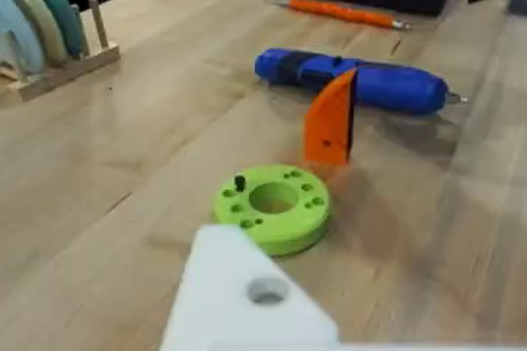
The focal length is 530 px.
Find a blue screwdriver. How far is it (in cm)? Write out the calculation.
Position in the image: (398, 88)
Edges: (259, 56), (461, 101)
Size in the image = sqrt((461 - 259)^2 + (101 - 56)^2) = 207 px
Physical size: about 22.5 cm
Depth = focal length * physical size / size in the image = 530 * 22.5 / 207 = 57.6 cm
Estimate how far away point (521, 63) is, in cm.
66.6
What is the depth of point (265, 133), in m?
0.51
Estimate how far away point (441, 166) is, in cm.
48.2
